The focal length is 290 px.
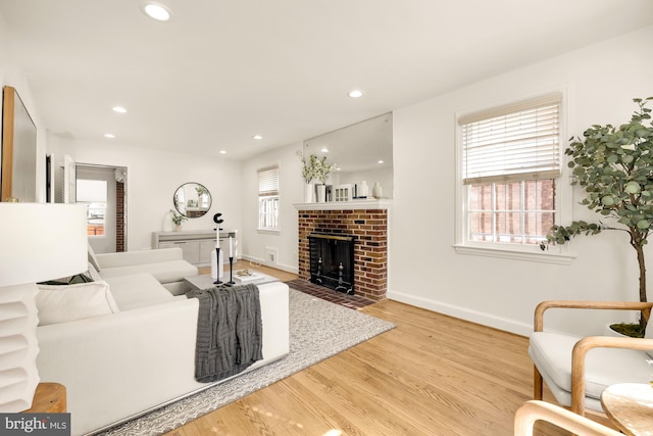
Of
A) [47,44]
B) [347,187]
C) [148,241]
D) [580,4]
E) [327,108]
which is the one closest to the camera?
[580,4]

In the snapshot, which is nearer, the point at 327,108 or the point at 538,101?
the point at 538,101

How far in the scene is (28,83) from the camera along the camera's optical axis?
2.81 m

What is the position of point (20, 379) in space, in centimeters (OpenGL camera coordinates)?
(-96, -51, -92)

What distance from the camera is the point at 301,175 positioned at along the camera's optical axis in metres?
5.21

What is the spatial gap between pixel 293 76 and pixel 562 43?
7.16ft

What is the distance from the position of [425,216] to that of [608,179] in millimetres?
1617

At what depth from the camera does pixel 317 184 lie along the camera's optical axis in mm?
4629

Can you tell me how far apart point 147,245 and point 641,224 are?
6713mm

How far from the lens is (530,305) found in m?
2.62

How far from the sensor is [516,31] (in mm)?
2072

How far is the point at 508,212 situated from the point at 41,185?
5.32m

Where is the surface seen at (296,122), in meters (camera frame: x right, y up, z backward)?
(-0.43, 1.35, -4.13)

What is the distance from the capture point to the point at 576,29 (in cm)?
207

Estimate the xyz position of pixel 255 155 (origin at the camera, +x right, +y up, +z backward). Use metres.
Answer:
(-1.55, 1.36, -6.40)

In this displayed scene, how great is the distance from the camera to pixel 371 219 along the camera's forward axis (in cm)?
378

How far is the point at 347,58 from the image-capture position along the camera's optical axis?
2.43 meters

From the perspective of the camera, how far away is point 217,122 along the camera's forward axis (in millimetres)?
4113

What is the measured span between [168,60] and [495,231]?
3.37 meters

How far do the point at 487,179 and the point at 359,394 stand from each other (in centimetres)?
226

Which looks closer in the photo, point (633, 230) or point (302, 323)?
point (633, 230)

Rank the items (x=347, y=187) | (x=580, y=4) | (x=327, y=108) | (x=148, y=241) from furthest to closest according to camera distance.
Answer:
(x=148, y=241), (x=347, y=187), (x=327, y=108), (x=580, y=4)

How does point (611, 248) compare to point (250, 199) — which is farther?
point (250, 199)
